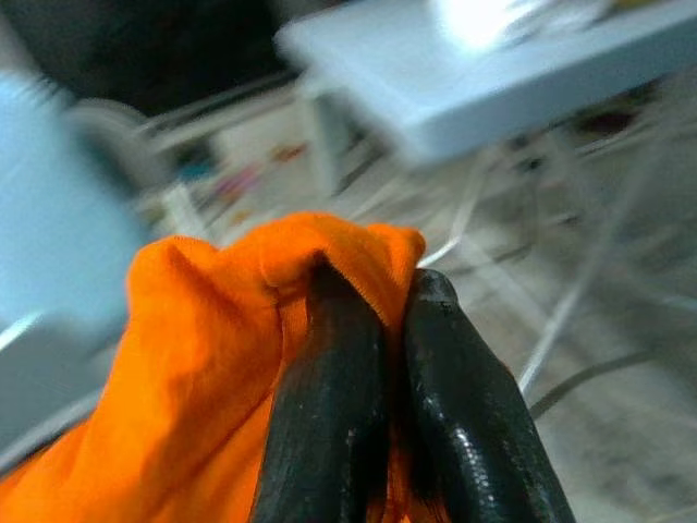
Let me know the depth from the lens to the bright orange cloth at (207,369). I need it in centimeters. 8.3 centimeters
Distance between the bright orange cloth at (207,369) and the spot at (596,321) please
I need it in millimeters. 1088 millimeters
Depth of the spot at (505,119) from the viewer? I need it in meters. 0.347 meters
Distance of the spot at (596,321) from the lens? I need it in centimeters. 99.6 centimeters
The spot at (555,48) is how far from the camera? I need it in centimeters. 38.4 centimeters
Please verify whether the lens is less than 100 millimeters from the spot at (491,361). Yes
